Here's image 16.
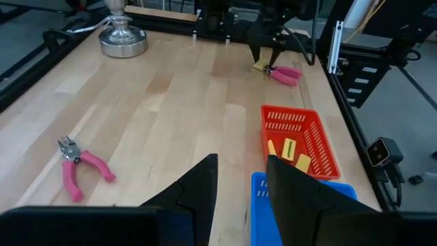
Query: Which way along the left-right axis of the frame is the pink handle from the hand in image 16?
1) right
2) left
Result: 2) left
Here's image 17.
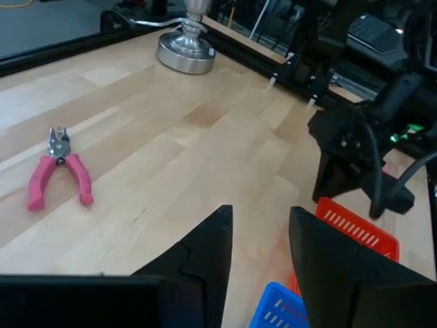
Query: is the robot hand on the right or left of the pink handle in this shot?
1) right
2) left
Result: 1) right
